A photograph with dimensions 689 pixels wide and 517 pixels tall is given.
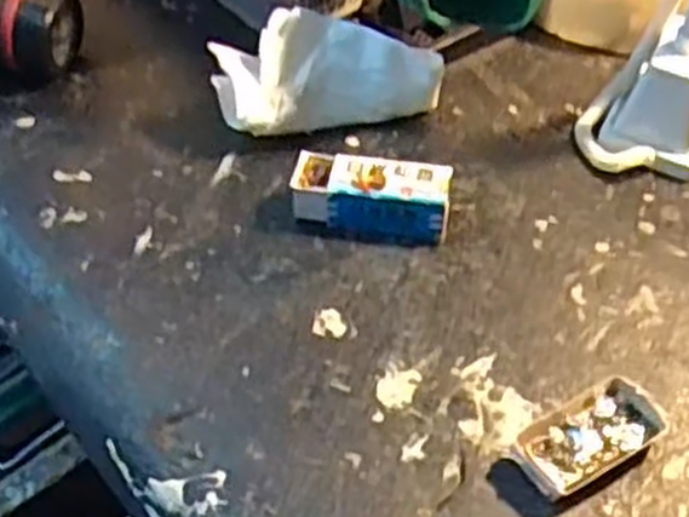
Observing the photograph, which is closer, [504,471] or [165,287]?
[504,471]

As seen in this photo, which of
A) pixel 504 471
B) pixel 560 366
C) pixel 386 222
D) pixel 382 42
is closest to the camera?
pixel 504 471

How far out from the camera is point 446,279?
0.36 metres

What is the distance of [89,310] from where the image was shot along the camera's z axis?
1.199ft

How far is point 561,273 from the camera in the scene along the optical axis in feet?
1.20

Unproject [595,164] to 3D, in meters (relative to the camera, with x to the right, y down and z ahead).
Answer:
(0.107, -0.040, 0.408)

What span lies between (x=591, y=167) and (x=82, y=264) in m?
0.21

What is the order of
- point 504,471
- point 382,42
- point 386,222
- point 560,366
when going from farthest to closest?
1. point 382,42
2. point 386,222
3. point 560,366
4. point 504,471

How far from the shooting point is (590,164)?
1.343 ft

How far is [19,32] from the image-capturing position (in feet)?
1.41

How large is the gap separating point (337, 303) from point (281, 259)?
3.1 centimetres

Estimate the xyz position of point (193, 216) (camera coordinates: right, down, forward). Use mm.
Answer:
(-60, -17, 393)

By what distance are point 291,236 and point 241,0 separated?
0.490ft

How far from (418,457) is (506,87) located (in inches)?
8.06

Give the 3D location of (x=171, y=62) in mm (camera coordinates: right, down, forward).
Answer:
(-82, -93, 469)

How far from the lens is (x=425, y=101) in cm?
42.2

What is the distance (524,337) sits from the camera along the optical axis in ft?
1.13

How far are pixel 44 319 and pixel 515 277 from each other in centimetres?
17.6

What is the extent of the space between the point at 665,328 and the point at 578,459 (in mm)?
73

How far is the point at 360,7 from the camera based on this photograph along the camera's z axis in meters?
0.48

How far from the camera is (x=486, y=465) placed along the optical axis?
31.0cm

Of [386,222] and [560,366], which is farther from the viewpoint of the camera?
[386,222]
